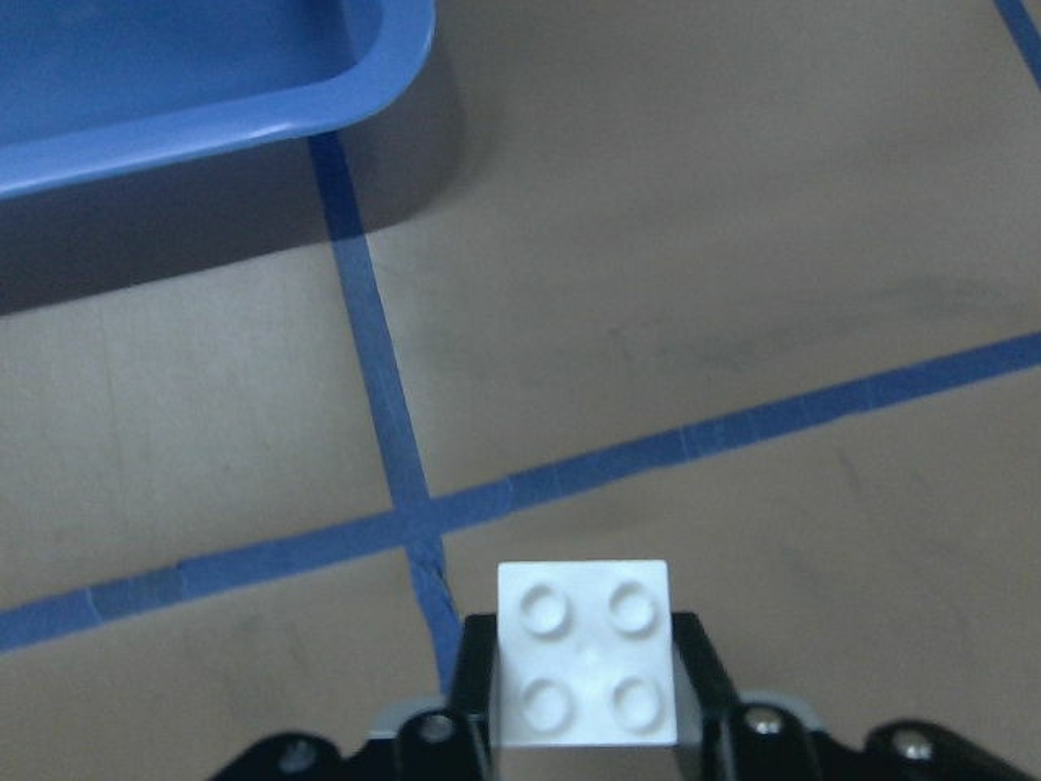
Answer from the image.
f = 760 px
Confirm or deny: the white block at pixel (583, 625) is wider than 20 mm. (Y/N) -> Y.
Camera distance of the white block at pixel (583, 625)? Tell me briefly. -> Looks like 140 mm.
